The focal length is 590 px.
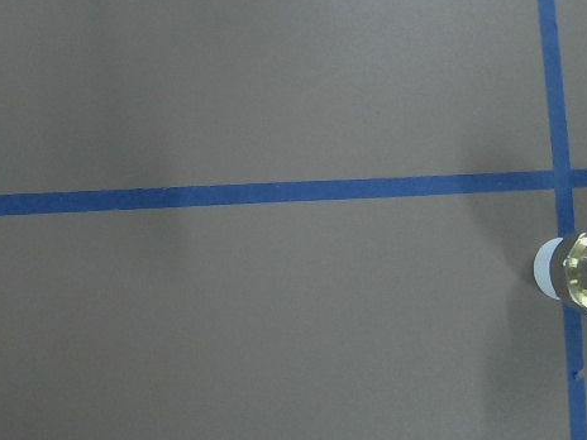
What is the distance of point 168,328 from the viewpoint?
29.1cm

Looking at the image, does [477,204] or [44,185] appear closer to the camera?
[44,185]

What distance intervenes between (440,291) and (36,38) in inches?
9.51

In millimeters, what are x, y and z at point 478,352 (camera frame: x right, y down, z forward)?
(97, 70, 314)

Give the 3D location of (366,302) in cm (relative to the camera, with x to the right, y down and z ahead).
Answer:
(3.7, 4.3, 30.6)

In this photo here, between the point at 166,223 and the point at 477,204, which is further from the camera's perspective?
the point at 477,204

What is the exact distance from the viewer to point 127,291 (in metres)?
0.288

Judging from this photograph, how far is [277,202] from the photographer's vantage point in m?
0.299

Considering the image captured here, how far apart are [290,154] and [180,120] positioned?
58mm

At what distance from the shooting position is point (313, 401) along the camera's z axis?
301mm

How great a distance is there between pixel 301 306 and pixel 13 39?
0.195 meters

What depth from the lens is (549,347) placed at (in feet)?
1.051

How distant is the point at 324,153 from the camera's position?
303mm

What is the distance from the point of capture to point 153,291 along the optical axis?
290mm

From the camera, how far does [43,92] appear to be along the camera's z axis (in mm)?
283

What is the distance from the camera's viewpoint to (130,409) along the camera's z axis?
0.945 ft

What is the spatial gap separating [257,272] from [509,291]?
0.134m

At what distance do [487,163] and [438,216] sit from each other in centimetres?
3.9

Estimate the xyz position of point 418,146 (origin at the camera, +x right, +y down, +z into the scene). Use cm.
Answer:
(6.5, -3.9, 31.1)

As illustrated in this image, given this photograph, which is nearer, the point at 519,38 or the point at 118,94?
the point at 118,94
